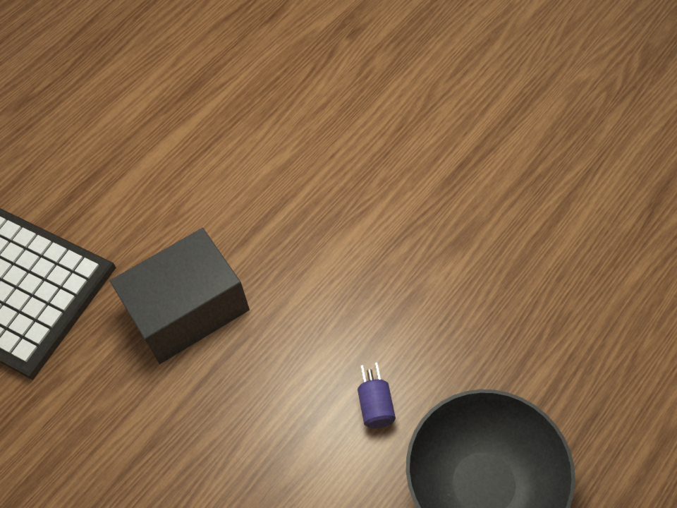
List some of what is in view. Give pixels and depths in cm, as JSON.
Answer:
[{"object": "box", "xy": [181, 295], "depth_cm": 73.7}]

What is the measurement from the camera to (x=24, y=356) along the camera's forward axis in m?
0.759

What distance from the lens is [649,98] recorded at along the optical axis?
89.3 centimetres

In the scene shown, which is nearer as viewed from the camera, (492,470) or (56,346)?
(492,470)

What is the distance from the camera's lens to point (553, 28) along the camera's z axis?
94.8 centimetres

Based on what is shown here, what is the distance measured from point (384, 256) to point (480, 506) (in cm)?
24.9

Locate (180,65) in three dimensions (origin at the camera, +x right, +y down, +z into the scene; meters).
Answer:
(-0.177, -0.211, 0.947)

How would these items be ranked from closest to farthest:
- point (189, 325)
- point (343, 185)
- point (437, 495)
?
point (437, 495), point (189, 325), point (343, 185)

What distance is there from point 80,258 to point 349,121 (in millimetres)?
309

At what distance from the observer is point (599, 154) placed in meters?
0.860

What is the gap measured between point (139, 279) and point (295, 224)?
168 mm

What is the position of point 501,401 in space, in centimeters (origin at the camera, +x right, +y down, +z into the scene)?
(13.5, 12.2, 69.6)

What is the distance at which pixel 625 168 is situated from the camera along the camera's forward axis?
2.788 feet

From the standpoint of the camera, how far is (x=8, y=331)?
0.772 metres

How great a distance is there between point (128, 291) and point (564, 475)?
0.397 meters

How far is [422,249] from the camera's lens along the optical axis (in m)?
0.814

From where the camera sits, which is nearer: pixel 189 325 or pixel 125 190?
pixel 189 325

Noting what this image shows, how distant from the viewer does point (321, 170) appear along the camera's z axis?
0.866 m
